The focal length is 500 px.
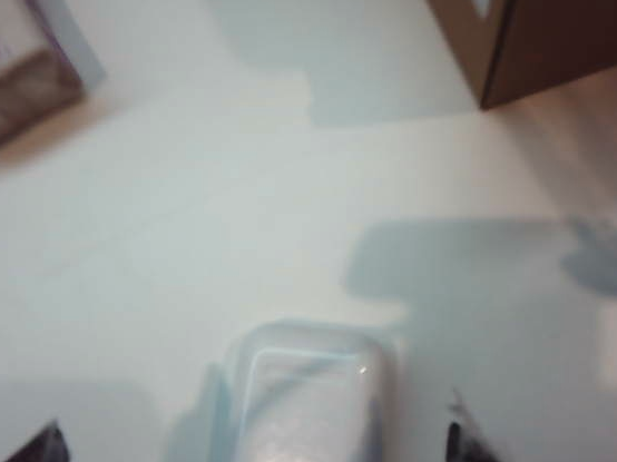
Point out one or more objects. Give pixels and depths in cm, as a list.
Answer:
- earphone case (304, 419): 13.4 cm

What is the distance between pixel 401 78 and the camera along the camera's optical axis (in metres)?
0.186

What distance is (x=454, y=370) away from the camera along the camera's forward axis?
15.0 cm

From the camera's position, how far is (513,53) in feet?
0.499

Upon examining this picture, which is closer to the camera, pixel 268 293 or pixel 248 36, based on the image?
pixel 268 293

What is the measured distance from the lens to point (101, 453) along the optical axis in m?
0.159

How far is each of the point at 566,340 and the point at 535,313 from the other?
0.011m

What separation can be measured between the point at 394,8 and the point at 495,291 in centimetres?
11.4

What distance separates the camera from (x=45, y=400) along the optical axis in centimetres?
16.8

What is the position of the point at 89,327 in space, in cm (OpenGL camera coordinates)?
(-7.6, -3.4, -17.4)

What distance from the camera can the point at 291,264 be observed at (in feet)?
0.557

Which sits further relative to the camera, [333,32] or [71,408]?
[333,32]

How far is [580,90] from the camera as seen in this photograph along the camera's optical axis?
173mm

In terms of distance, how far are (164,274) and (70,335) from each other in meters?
0.038

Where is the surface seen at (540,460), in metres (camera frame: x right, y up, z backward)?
(0.064, -0.063, -0.139)

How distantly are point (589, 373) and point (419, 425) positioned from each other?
50 mm

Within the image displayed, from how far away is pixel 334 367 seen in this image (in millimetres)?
139
